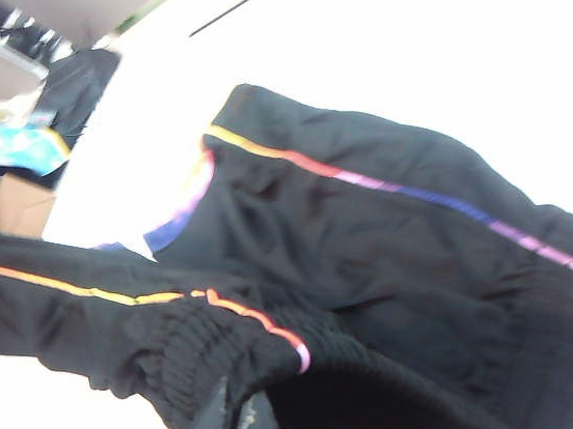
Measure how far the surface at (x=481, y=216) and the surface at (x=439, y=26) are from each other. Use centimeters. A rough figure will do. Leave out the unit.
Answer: 16
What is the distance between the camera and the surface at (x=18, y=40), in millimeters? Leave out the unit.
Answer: 1146
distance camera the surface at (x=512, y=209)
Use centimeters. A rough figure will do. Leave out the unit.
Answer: 24
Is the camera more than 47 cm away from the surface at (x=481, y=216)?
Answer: No
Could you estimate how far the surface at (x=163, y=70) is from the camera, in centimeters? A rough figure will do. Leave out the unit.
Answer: 69
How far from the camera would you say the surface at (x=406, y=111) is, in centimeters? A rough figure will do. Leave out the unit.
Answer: 33
